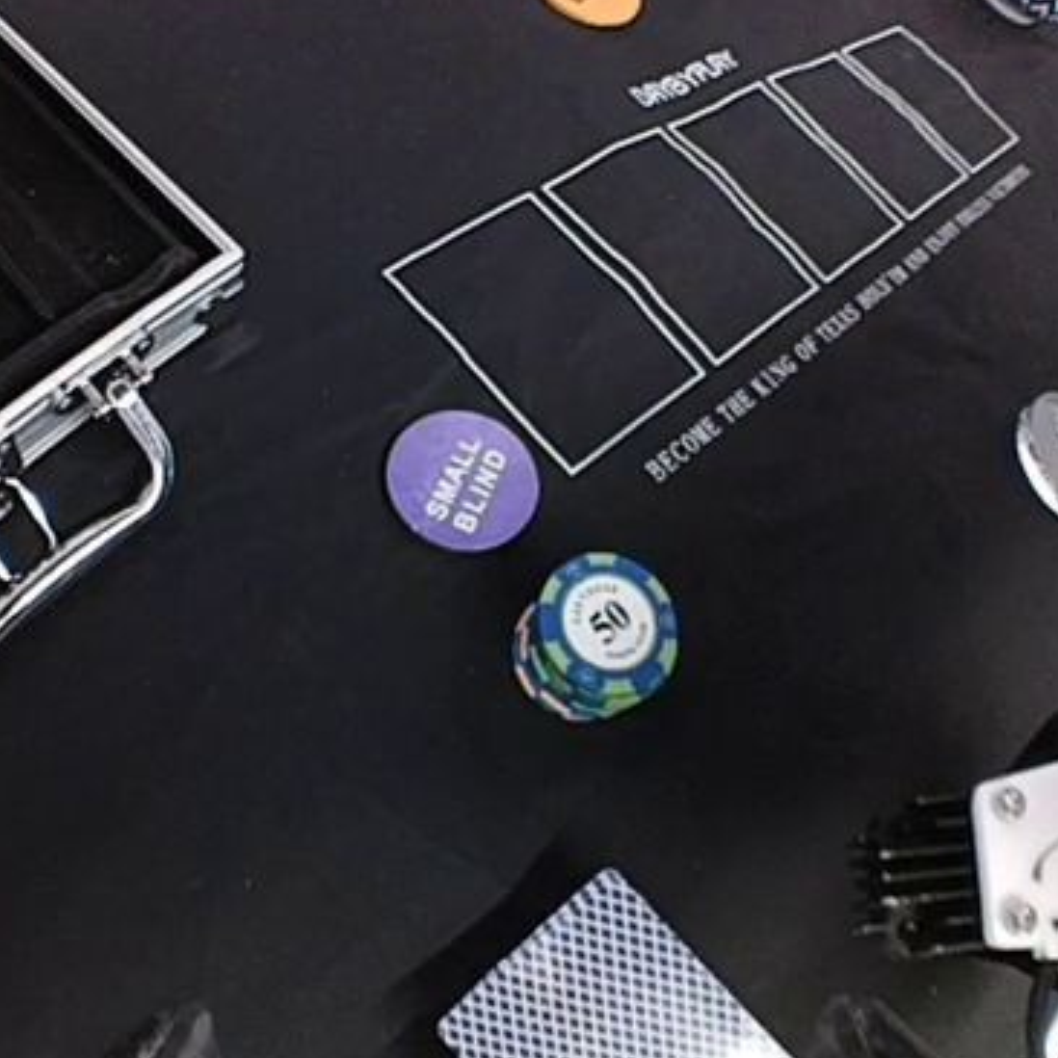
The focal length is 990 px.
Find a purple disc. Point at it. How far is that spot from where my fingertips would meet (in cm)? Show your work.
Where the fingertips would meet: pixel (516, 1056), depth ≈ 9.4 cm
Purple disc: pixel (458, 469), depth ≈ 30.0 cm
Ahead = object depth - fingertip depth = 30.0 - 9.4 = 20.6 cm
Right of the fingertips ≈ -1.7 cm
Down from the fingertips ≈ -7.9 cm
Distance = √(ahead² + right² + down²) = √(20.6² + (-1.7)² + (-7.9)²) = 22.1 cm
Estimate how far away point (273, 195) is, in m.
0.32
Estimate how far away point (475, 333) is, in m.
0.32
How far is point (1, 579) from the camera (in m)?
0.25
